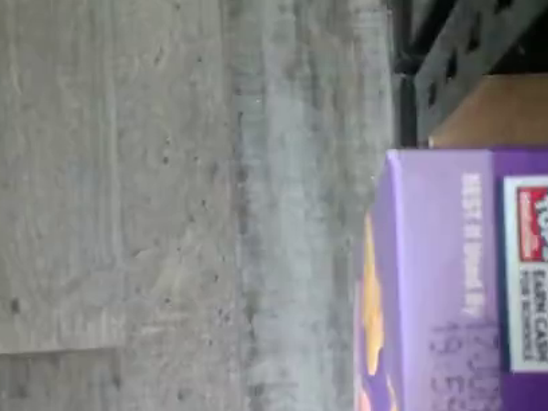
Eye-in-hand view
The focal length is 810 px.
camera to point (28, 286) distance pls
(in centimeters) around 41.1 centimeters
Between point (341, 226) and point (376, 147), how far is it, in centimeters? around 4.5 centimeters
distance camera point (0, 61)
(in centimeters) around 42.5 centimeters
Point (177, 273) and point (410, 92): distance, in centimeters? around 14.7 centimeters
